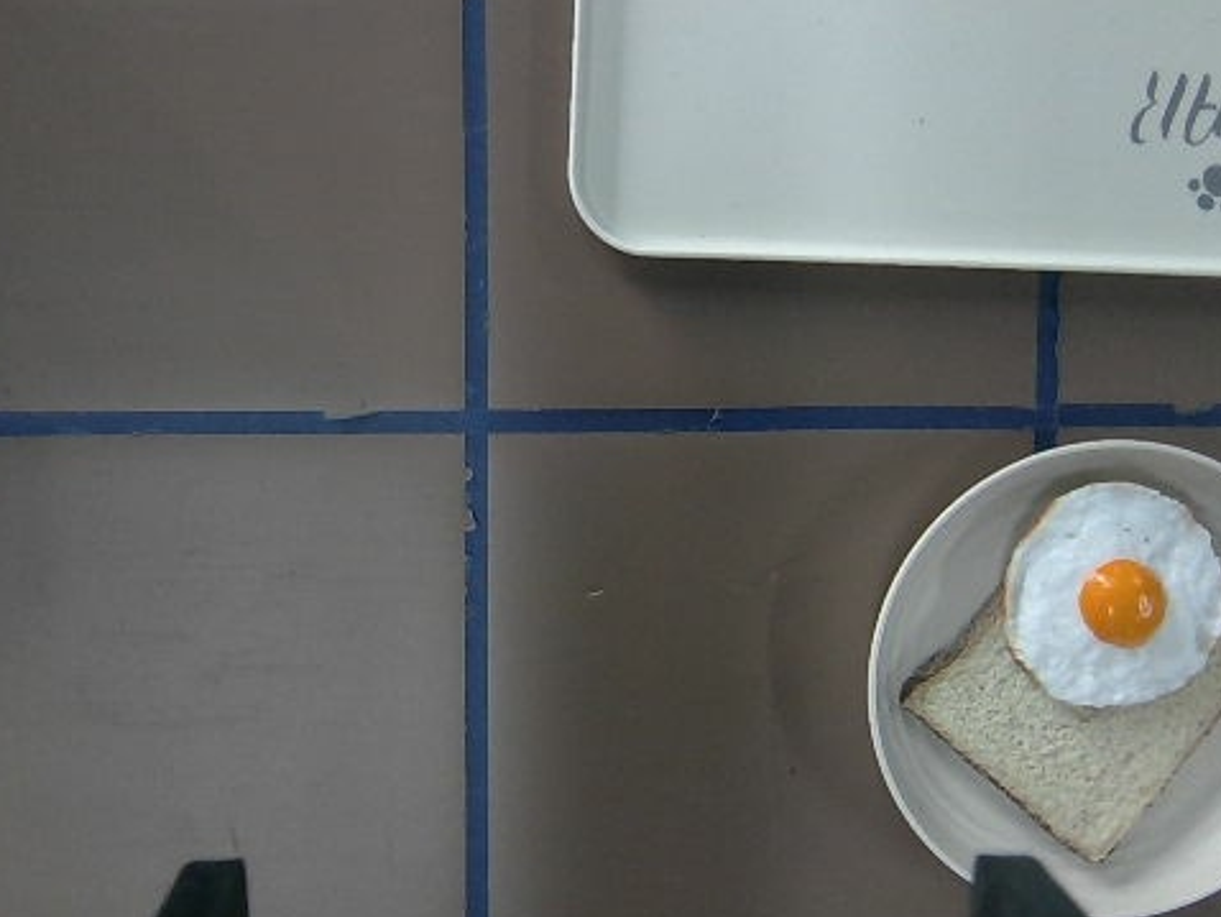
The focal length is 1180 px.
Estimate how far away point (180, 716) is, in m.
0.511
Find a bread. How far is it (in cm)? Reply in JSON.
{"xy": [1081, 767], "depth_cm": 49.2}
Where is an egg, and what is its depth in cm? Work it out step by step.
Location: (1117, 586)
Endpoints: (1117, 484), (1117, 703)
Span in pixels = 703 - 484 = 219 px
Real span ≈ 9.0 cm
Depth = focal length · real span / span in pixels = 1180 · 9.0 / 219 = 48.5 cm
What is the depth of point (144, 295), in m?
0.498
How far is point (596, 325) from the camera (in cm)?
49.9
